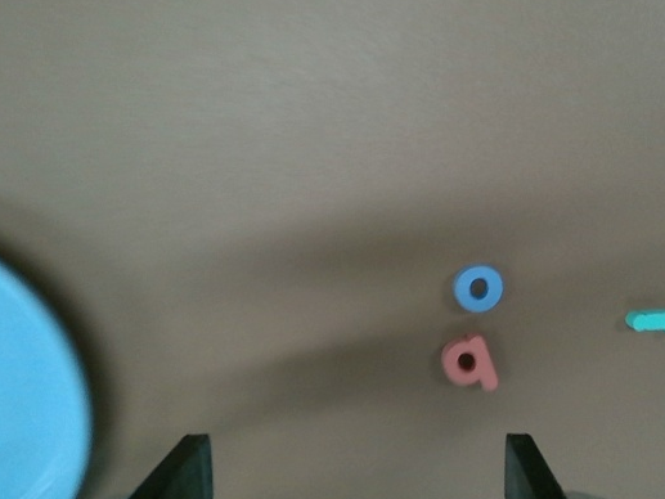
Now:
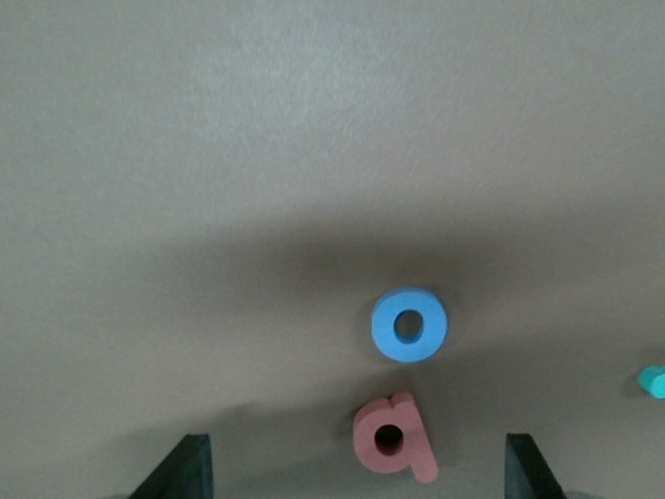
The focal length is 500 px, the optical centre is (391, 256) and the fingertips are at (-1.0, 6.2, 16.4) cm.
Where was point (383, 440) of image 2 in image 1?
[462, 363]
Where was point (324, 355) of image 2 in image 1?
[422, 309]
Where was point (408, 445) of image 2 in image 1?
[479, 366]
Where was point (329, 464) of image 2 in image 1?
[427, 380]
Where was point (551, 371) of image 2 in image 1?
[569, 315]
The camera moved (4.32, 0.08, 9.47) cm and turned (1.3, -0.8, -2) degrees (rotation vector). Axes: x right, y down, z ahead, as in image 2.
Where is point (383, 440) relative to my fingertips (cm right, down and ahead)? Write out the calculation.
Match in image 1: (462, 363)
Lens distortion: small
Without the rotation = (462, 363) rotated by (-1.3, 0.8, 2) degrees = (466, 378)
Shift in x = 466 - 383 = 83 px
Pixels from centre = 466 - 391 = 75 px
Depth = (focal length × move right - pixels from centre × move ahead) / shift = (500 × 4.32 - 75 × 9.47) / 83 = (2160 - 710.25) / 83 = 1449.75 / 83 = 17.5 cm
Right of the camera = (x - centre x) × depth / focal length = (383 - 391) × 17.5 / 500 = -0.3 cm
Down from the camera = (y - centre y) × depth / focal length = (440 - 256) × 17.5 / 500 = 6.4 cm
From the fingertips = (right, down, depth) - fingertips = (-0.3, 6.4, 17.5) - (-1.0, 6.2, 16.4) = (0.7, 0.2, 1.1) cm
Between the fingers? maybe
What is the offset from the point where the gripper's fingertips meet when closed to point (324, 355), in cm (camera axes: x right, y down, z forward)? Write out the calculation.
Match in image 1: (422, 309)
Lens distortion: small
Without the rotation = (422, 309) rotated by (-1.3, 0.8, 2) degrees = (427, 322)
Shift in x = 427 - 324 = 103 px
Pixels from centre = 427 - 391 = 36 px
Depth = (focal length × move right - pixels from centre × move ahead) / shift = (500 × 4.32 - 36 × 9.47) / 103 = (2160 - 340.92) / 103 = 1819.08 / 103 = 17.7 cm
Right of the camera = (x - centre x) × depth / focal length = (324 - 391) × 17.7 / 500 = -2.4 cm
Down from the camera = (y - centre y) × depth / focal length = (355 - 256) × 17.7 / 500 = 3.5 cm
From the fingertips = (right, down, depth) - fingertips = (-2.4, 3.5, 17.7) - (-1.0, 6.2, 16.4) = (-1.4, -2.7, 1.3) cm
Between the fingers? no
